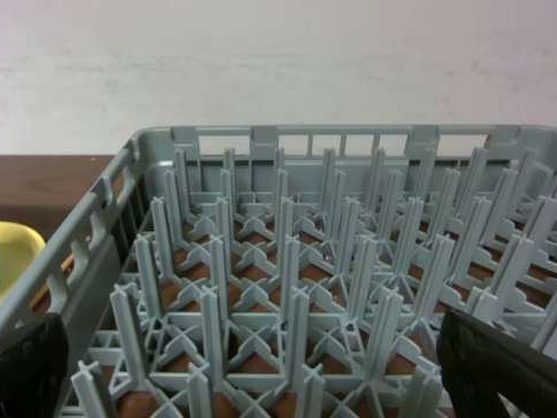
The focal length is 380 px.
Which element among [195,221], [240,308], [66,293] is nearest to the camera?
[66,293]

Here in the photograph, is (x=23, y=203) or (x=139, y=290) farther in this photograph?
(x=23, y=203)

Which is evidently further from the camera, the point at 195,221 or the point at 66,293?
the point at 195,221

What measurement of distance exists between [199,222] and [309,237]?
4.75 inches

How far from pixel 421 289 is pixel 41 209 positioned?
0.44m

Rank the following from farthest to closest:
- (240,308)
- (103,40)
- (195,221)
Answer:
(103,40)
(195,221)
(240,308)

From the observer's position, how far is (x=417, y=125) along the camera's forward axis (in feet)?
1.47

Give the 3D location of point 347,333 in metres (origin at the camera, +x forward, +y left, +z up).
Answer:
(0.290, -0.051, -0.094)

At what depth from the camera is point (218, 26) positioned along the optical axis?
1.662 feet

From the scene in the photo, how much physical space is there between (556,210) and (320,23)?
0.35m

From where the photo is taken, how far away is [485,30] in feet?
1.71

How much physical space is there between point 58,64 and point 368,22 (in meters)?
0.44

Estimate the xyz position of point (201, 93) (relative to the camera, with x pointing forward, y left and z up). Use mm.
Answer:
(552, 116, 172)

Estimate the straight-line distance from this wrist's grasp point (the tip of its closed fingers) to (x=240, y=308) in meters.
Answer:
0.22

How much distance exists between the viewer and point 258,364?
27.1cm

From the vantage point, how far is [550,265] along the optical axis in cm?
37.7

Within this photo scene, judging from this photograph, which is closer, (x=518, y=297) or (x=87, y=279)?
(x=87, y=279)

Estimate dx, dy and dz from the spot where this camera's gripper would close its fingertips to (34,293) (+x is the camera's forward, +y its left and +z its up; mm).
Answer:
(111, 133, -15)

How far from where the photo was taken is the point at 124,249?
35.1cm

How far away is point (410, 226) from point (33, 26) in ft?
1.83

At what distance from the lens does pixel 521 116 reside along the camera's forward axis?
22.77 inches

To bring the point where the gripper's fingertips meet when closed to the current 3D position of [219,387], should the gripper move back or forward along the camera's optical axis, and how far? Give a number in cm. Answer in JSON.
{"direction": "forward", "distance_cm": 15.5}

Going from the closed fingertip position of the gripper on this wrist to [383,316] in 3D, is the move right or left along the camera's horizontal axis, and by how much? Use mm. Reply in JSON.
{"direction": "right", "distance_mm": 71}

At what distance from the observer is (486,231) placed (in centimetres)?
39.9

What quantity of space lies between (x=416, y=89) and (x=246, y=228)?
33.6 centimetres

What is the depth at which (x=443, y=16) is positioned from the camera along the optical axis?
1.674 feet

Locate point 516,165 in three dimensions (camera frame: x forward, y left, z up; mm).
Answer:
(466, -279, 51)
